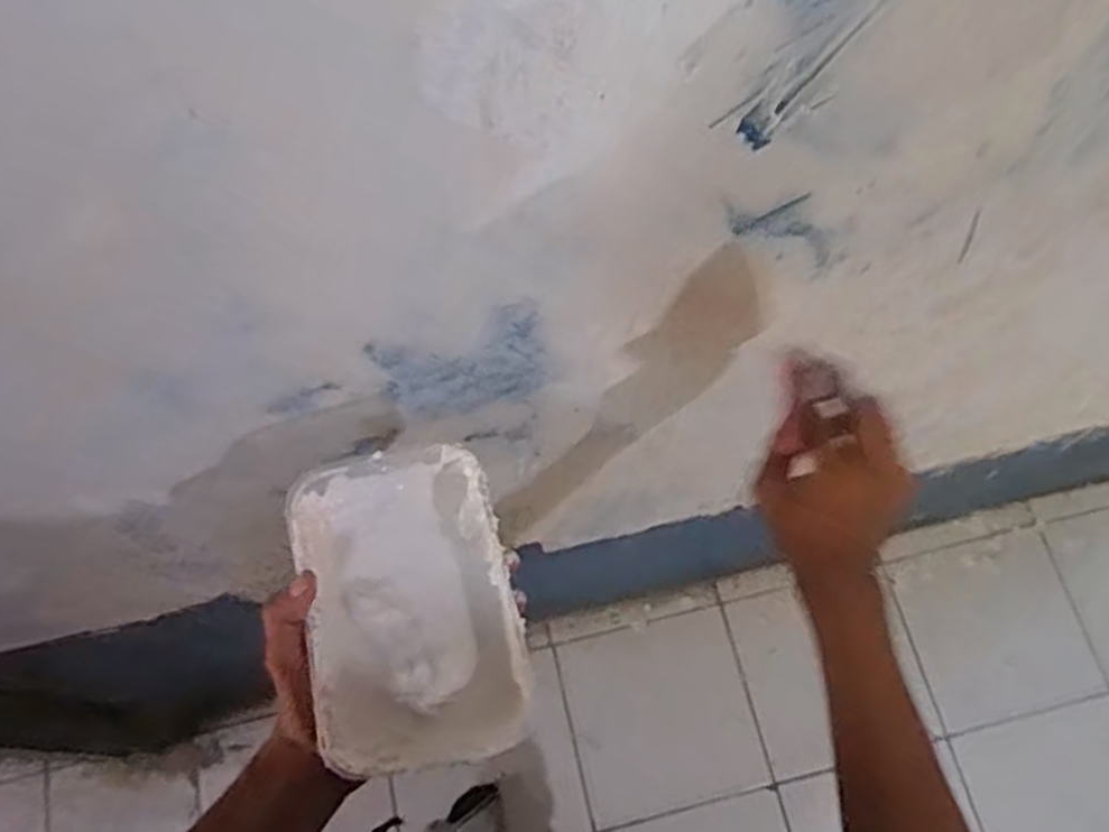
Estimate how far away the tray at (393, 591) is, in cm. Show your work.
Endpoints: (387, 453), (433, 767)
True span ≈ 18.3 cm
Span in the image = sqrt((433 - 387)^2 + (767 - 453)^2) = 317 px
Focal length ≈ 880 px
Distance from the camera = focal length * true span / span in the image = 880 * 18.3 / 317 = 50.8 cm
